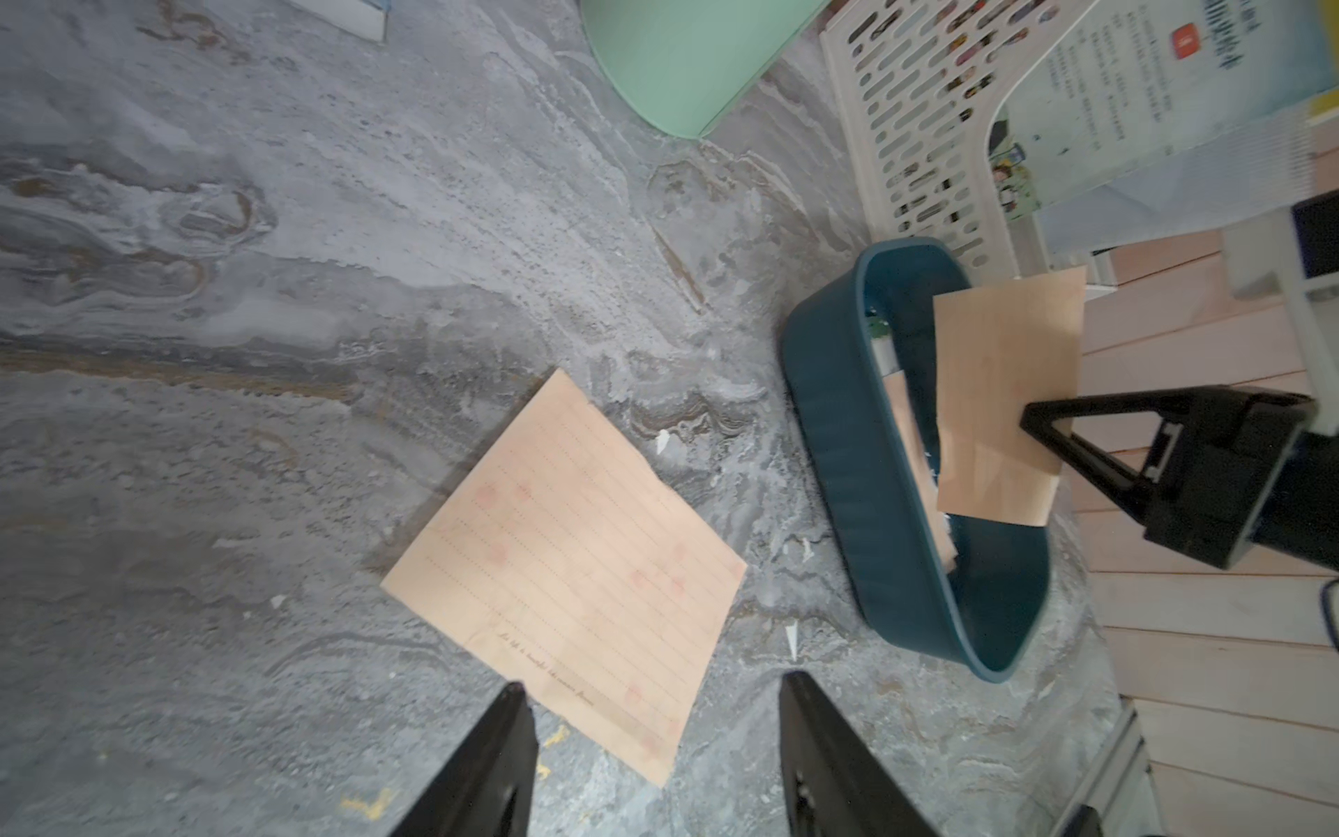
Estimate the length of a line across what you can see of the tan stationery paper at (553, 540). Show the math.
Real size ≈ 13.6 cm
Edges: (468, 475), (709, 659)
Size in pixels = √((709 − 468)² + (659 − 475)²) = 303 px
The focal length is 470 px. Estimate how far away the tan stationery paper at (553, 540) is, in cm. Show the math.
Depth = focal length × real size ÷ size in pixels = 470 × 13.6 ÷ 303 = 21.1 cm
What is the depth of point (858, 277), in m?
0.242
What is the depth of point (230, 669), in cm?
13.6
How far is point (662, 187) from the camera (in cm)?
26.7
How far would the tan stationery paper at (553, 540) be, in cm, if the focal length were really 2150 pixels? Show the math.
Depth = focal length × real size ÷ size in pixels = 2150 × 13.6 ÷ 303 = 96.5 cm
